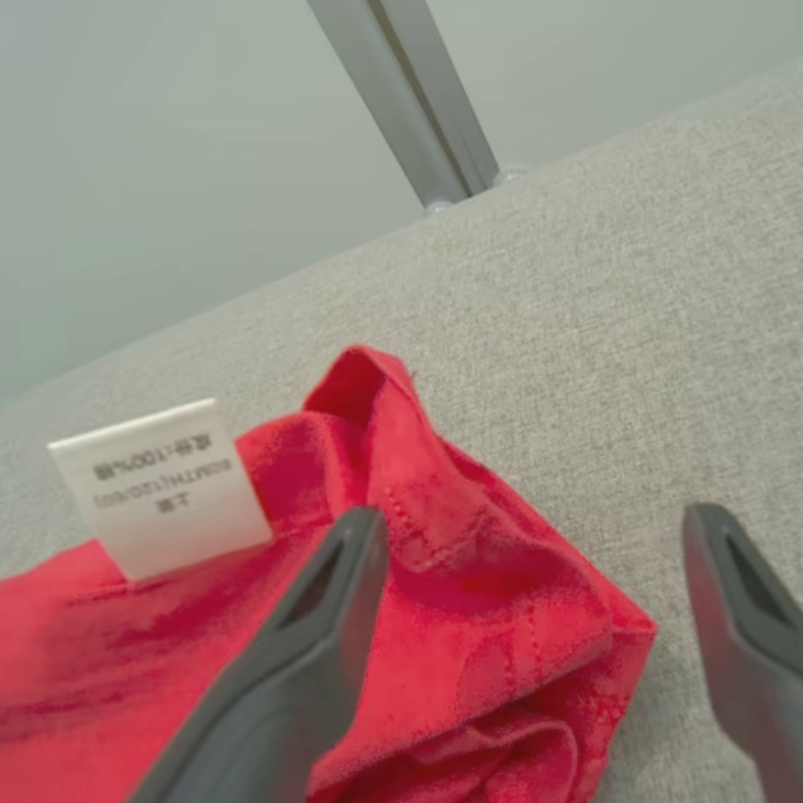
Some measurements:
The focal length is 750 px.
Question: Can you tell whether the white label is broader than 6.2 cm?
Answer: no

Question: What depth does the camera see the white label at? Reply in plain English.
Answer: The distance between the lens and the white label is 12.3 cm.

